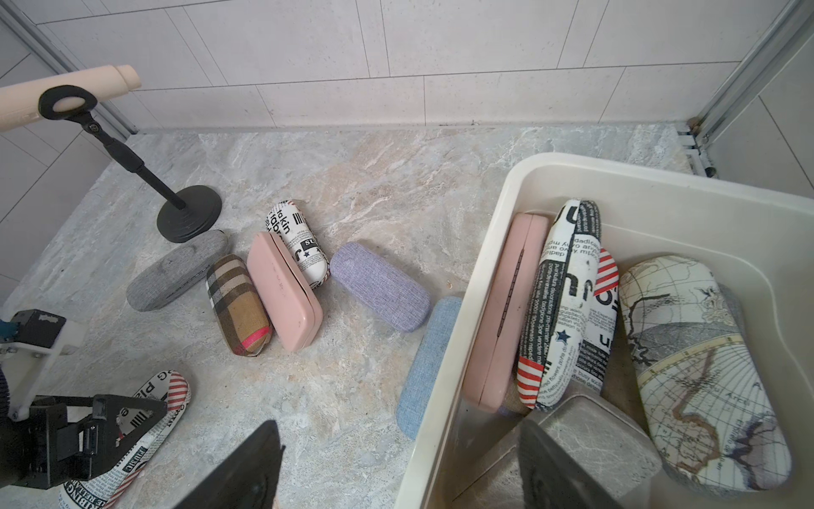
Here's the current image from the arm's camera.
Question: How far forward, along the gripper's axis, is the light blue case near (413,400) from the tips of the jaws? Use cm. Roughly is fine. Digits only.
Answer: 16

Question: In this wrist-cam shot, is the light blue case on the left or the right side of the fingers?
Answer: right

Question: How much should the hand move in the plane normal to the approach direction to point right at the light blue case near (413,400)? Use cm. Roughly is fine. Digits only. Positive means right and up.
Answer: [2, -17]

